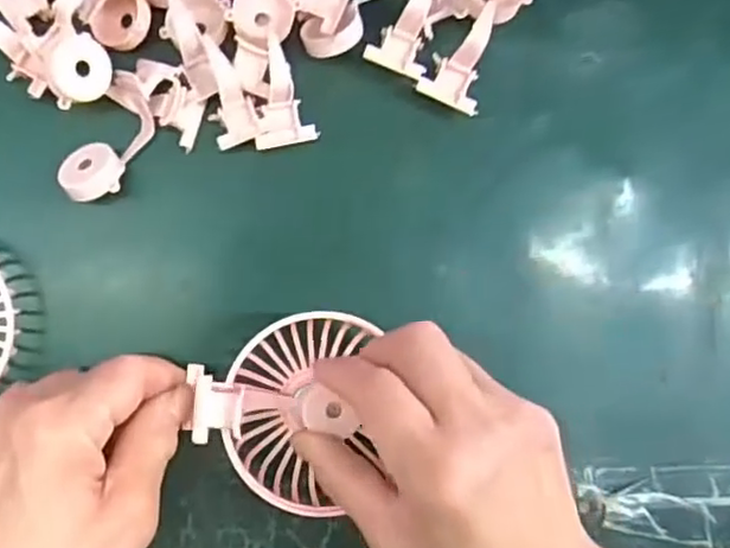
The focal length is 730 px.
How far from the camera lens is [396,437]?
0.27m

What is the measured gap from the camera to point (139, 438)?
0.953 feet

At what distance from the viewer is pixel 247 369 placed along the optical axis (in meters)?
0.35

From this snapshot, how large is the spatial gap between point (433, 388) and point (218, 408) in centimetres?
9.3

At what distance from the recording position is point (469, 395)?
281 mm

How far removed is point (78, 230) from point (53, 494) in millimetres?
158

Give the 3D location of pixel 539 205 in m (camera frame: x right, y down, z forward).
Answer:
(0.087, -0.035, 0.387)

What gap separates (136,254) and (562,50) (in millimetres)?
242

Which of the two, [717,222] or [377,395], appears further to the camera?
[717,222]

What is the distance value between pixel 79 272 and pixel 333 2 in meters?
0.19

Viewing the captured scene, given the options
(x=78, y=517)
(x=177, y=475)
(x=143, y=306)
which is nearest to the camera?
(x=78, y=517)

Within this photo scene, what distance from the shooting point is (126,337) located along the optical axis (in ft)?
1.26

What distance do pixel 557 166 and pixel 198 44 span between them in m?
0.19

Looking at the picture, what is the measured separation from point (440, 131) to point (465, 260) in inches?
2.68

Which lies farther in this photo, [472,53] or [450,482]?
[472,53]

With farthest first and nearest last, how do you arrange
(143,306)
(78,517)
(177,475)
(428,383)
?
1. (143,306)
2. (177,475)
3. (428,383)
4. (78,517)

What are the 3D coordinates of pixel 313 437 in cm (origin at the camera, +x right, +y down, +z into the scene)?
(-2.3, 7.1, 32.0)

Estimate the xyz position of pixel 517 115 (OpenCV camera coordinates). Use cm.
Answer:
(7.4, -7.9, 37.8)

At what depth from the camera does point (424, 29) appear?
1.157 feet

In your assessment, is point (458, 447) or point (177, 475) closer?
point (458, 447)

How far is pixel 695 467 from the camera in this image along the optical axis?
0.39 metres

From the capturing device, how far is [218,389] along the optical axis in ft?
1.02

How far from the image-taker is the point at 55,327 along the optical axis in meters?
0.37
